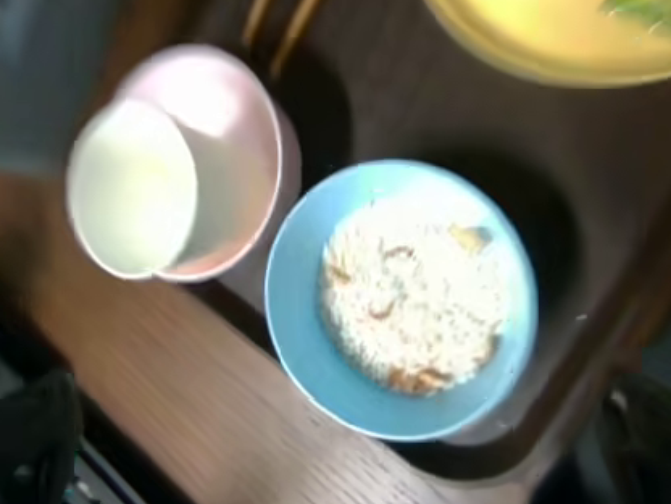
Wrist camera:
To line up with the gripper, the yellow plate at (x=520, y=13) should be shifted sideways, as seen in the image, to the left.
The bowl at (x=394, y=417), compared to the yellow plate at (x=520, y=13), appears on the left side in the image.
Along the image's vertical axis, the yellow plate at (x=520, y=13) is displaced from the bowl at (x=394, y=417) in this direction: up.
